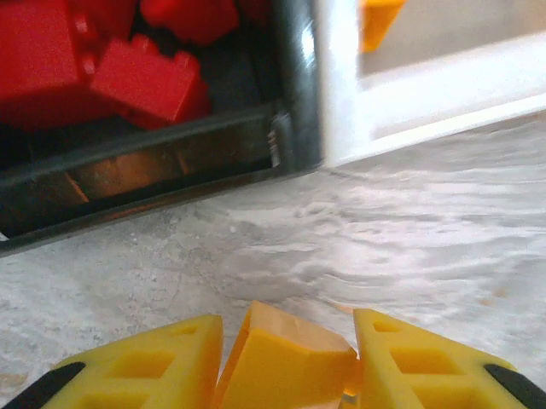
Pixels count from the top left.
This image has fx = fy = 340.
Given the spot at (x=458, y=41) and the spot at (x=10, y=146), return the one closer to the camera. the spot at (x=10, y=146)
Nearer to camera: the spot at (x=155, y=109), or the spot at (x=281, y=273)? the spot at (x=155, y=109)
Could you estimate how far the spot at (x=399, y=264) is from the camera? 14.0 centimetres
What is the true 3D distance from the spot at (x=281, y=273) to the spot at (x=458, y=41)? 13.0 centimetres
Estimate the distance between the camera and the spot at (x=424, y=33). 14.9 centimetres
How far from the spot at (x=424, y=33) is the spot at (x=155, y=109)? 12.2 centimetres
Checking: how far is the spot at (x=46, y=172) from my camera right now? 9.4 centimetres
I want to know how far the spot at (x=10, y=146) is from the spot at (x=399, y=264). 16.0 centimetres
